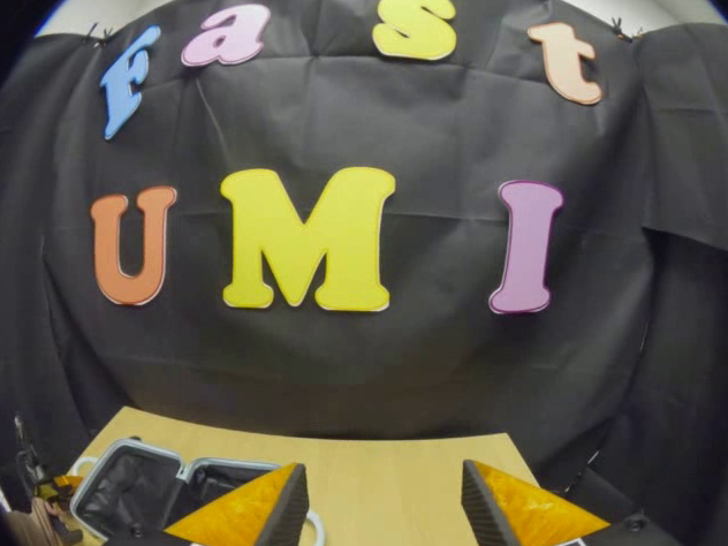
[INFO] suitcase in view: Yes
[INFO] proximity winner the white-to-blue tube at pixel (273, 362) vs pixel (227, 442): No white-to-blue tube in view
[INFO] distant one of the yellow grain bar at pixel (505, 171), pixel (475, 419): Yellow grain bar not found
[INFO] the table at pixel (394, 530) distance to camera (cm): 49
